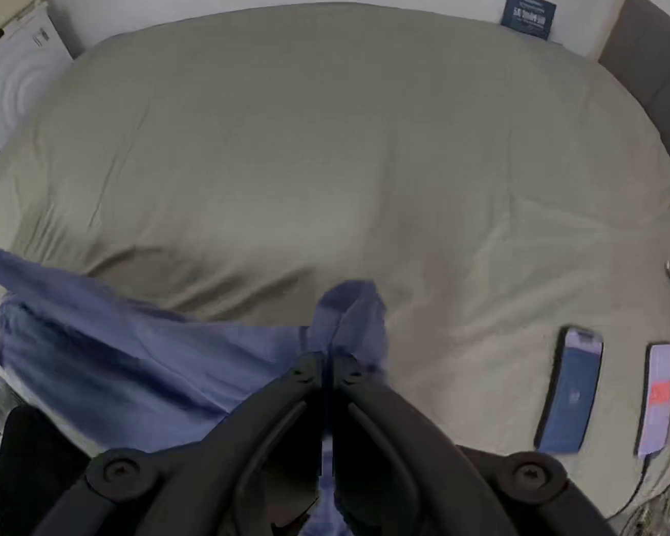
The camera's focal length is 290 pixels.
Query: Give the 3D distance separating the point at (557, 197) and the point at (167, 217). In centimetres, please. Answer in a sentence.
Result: The distance of the point at (557, 197) from the point at (167, 217) is about 54.8 cm.
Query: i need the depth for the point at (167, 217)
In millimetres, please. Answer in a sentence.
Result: Seen from the camera, the point at (167, 217) lies at a depth of 350 mm.
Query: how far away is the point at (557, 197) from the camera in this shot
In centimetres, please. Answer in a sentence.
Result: From where the picture was taken, the point at (557, 197) is about 32.9 cm away.
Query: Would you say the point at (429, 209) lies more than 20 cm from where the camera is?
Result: yes
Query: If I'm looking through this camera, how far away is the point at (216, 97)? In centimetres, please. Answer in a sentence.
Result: Measured from the camera, the point at (216, 97) is 44.1 cm away.
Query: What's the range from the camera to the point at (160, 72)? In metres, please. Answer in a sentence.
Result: Looking through the camera, the point at (160, 72) is about 0.506 m away.
